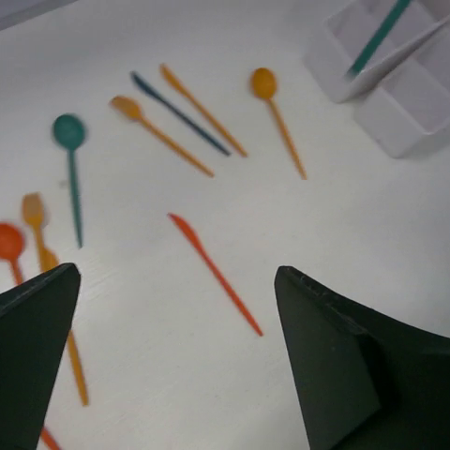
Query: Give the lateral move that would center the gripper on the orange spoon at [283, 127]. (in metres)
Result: right: 0.137 metres
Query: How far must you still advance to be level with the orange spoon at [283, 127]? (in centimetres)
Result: ~36.4 centimetres
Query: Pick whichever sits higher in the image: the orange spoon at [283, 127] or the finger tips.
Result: the orange spoon at [283, 127]
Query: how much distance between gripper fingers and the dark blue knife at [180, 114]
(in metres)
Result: ~0.403 metres
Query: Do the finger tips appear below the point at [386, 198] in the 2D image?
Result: yes
